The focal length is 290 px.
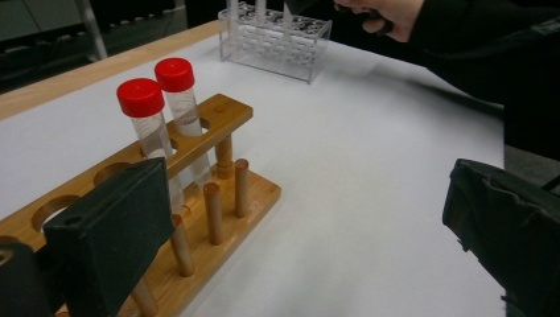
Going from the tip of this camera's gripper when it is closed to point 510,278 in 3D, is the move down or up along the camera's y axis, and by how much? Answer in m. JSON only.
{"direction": "down", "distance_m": 0.020}

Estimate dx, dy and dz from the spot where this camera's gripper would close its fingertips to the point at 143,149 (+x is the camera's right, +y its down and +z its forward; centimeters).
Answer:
(-8.9, -1.3, 5.2)

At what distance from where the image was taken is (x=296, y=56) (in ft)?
1.410

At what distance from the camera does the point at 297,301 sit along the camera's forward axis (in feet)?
0.657

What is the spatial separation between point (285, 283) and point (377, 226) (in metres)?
0.097

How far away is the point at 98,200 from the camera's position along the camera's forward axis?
0.061 meters

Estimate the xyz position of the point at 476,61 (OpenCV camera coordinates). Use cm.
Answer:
(24.9, -12.4, 36.1)

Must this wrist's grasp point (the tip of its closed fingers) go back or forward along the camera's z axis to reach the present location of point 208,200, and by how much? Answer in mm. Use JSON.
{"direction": "forward", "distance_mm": 62}

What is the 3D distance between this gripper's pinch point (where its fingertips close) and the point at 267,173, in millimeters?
178

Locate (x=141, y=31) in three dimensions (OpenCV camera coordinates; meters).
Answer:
(-1.025, -0.951, 2.114)

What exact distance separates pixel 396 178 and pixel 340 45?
36.1 centimetres

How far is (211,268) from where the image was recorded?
200 millimetres

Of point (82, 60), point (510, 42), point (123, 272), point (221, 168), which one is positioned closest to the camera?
point (123, 272)

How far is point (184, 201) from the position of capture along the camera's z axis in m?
0.236

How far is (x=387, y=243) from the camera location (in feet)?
0.787

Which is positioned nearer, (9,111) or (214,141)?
(214,141)

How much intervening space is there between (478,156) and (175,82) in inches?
13.56

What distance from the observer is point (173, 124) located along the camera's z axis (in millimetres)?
197

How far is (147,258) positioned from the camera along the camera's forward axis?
76 mm

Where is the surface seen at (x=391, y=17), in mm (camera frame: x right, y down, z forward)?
(146, -186, 375)

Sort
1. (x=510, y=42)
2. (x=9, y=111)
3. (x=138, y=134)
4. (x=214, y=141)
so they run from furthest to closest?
(x=9, y=111), (x=510, y=42), (x=214, y=141), (x=138, y=134)

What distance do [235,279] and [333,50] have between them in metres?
0.460

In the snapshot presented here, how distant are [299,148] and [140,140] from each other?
191 mm

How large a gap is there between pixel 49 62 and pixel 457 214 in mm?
2151

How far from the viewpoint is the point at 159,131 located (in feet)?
0.517

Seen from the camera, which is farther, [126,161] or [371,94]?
[371,94]

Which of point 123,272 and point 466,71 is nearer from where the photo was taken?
point 123,272
